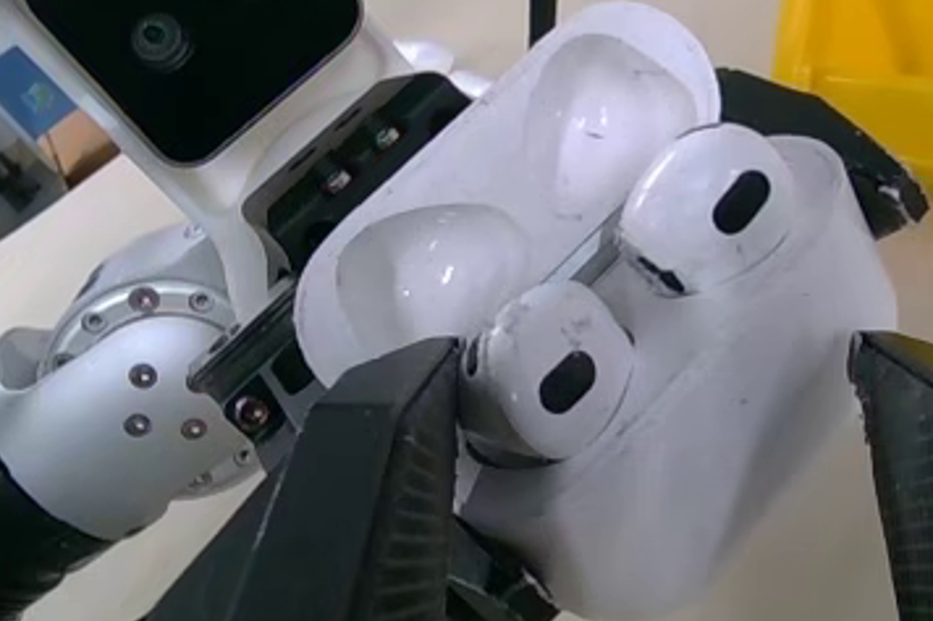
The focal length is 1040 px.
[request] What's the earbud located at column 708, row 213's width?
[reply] 1.9 centimeters
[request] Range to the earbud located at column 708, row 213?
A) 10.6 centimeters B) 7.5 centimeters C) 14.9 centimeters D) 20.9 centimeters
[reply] A
